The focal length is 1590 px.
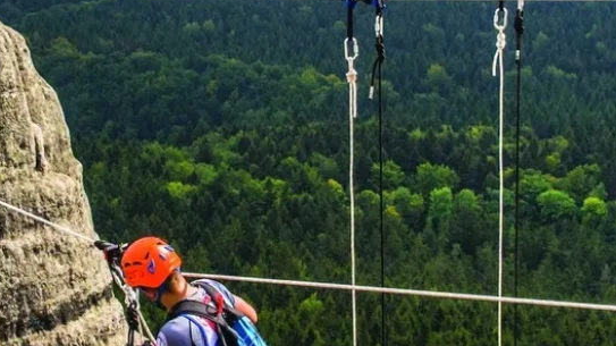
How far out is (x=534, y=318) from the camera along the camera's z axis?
6477cm

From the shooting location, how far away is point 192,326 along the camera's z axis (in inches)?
539

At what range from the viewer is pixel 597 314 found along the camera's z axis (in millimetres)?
66152

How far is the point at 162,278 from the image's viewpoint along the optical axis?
1368 cm

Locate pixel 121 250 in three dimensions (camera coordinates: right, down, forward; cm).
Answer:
(-168, 70, 1431)

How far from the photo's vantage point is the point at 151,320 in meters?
56.7

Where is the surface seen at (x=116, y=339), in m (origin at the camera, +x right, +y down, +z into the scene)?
(-2.23, 1.94, 18.42)

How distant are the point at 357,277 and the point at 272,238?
5.94m

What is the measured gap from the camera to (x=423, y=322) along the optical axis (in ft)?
208

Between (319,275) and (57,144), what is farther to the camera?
(319,275)

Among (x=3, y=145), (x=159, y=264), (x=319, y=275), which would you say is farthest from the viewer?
(x=319, y=275)

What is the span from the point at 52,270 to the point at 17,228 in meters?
0.67

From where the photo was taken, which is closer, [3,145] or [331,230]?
[3,145]

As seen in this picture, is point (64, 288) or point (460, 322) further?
point (460, 322)

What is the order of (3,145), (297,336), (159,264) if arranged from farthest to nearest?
1. (297,336)
2. (3,145)
3. (159,264)

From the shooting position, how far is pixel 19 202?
57.1 ft

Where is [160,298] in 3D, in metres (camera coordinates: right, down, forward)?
(-1.29, 1.10, 13.89)

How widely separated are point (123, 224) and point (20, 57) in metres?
56.8

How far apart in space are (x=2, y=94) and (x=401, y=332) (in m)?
46.3

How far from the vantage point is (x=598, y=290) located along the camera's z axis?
74.9m

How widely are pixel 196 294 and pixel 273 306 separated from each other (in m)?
50.4

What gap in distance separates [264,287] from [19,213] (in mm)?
51012

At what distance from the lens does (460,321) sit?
62909 millimetres
